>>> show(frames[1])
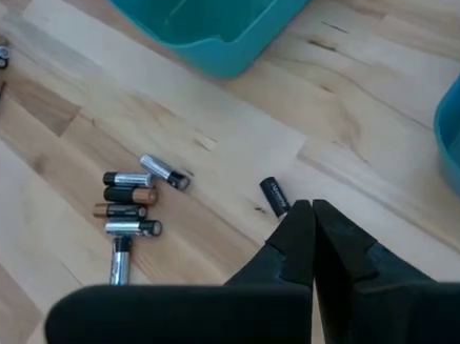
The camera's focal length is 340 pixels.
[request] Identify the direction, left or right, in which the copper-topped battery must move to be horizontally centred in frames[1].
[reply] right
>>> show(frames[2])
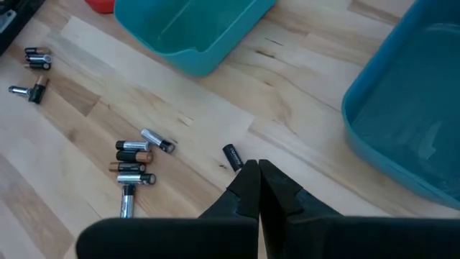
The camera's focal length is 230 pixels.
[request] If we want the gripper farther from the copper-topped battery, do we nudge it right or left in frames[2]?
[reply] right
